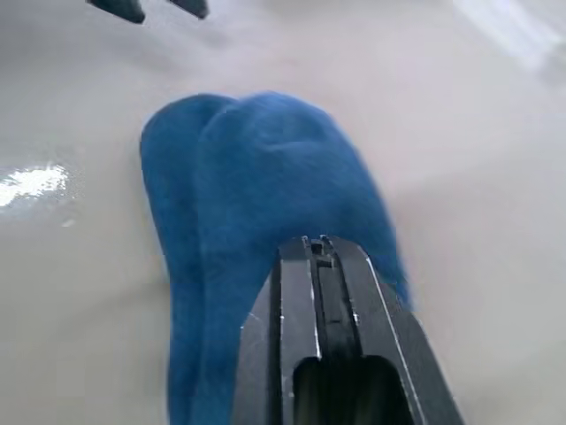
Please compare the spot at pixel (311, 265) and the spot at pixel (350, 201) and say which is nearer to the camera. Answer in a sentence.
Comparing the spot at pixel (311, 265) with the spot at pixel (350, 201), the nearer to the camera is the spot at pixel (311, 265).
What's the range from the camera to the spot at pixel (275, 166)? Answer in a sentence.
The spot at pixel (275, 166) appears at a camera distance of 0.115 m.
What's the range from the camera to the spot at pixel (263, 343)? Answer in a sentence.
Along the camera's viewing axis, the spot at pixel (263, 343) is 0.060 m out.
Relative to the camera, is the spot at pixel (169, 168) nearer than the spot at pixel (194, 374)?
no
Estimate, in the real 3D scene, the distance from the spot at pixel (350, 201) to the spot at pixel (194, 374). Reply in plain English.
Straight-line distance, the spot at pixel (350, 201) to the spot at pixel (194, 374): 0.071 m.
So how far away from us is the spot at pixel (199, 137) in this picture? Answer in a sentence.
The image puts the spot at pixel (199, 137) at a depth of 0.130 m.
